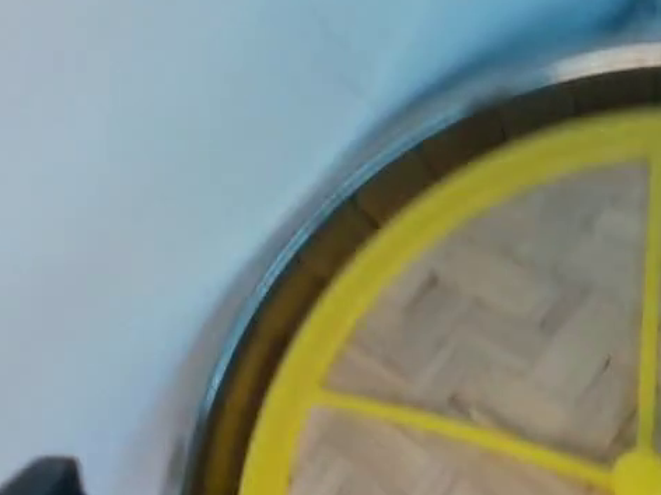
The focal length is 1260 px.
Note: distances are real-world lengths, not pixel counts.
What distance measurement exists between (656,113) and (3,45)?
0.562ft

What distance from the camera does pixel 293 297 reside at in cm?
33.9

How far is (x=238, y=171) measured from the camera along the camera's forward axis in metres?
0.326

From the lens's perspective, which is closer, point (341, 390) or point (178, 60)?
point (178, 60)

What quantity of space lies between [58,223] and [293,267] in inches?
2.84

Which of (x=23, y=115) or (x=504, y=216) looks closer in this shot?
(x=23, y=115)

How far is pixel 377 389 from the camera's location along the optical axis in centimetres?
32.1

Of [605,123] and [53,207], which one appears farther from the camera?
[605,123]

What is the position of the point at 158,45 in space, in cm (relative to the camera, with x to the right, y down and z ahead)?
(-3.7, -4.4, 27.7)

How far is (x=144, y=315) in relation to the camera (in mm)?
333

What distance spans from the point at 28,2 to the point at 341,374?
13.0 centimetres

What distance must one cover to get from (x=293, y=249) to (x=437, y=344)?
0.048 meters

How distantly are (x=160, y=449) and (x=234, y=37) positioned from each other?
13.5 centimetres

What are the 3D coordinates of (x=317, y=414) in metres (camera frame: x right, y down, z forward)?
(-0.003, 0.043, 0.323)

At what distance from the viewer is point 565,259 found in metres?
0.316

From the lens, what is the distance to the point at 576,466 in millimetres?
295

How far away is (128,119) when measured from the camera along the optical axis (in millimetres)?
285

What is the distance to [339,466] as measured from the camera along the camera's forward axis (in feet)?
1.038

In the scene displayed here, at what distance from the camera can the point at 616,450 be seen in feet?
0.971

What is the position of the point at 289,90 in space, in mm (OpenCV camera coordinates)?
(-10, -40, 321)

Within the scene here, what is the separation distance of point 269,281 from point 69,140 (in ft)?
0.265
